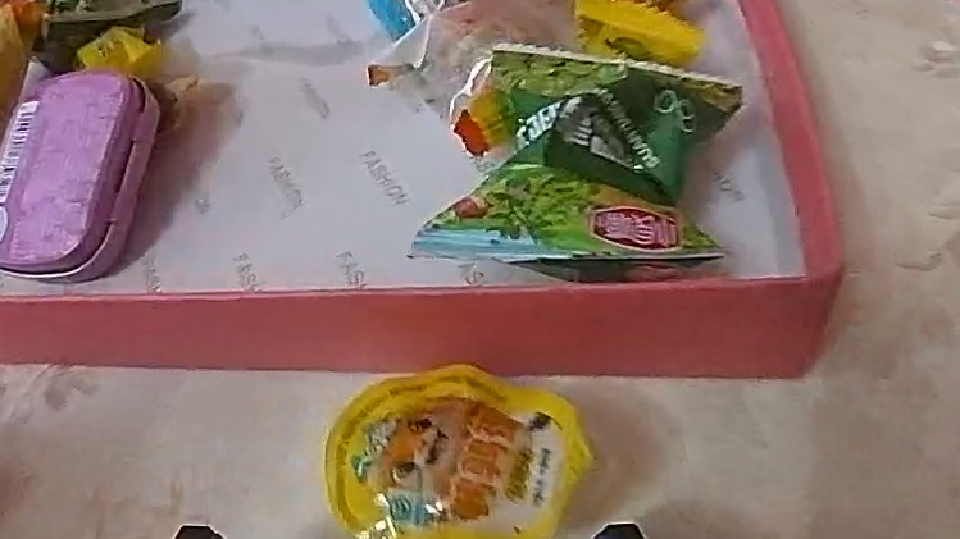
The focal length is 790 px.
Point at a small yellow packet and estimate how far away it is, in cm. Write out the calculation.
Pixel: (444, 464)
Edge pixels: (324, 476), (587, 445)
Size in the image = √((587 − 324)² + (476 − 445)²) = 265 px
Physical size ≈ 4.5 cm
Distance from the camera = focal length × physical size ÷ size in the image = 790 × 4.5 ÷ 265 = 13.4 cm
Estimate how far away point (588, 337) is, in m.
0.136
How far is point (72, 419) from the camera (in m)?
0.169
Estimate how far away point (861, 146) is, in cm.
17.3
